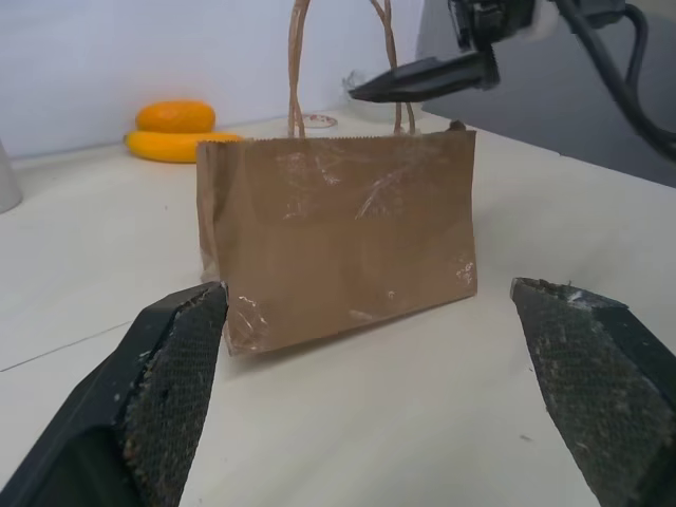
### How far is pixel (317, 470) from where the picture was taken in centimeters?
20.9 cm

### What distance separates pixel (214, 158) from the camera in centimeters?
22.5 cm

### Is pixel (421, 92) less than 60 cm from the camera?
Yep

### Pixel (410, 311) is how far from the camera in centimeters?
31.0 cm

### For my depth test, please say which of pixel (170, 336) and pixel (348, 320) is the farther object.
Pixel (348, 320)

### For the log: distance between pixel (293, 358) and pixel (317, 470) in centimeters?
8.0 cm

### Give me the depth of pixel (293, 358). Give it in centimeters.
27.5 cm

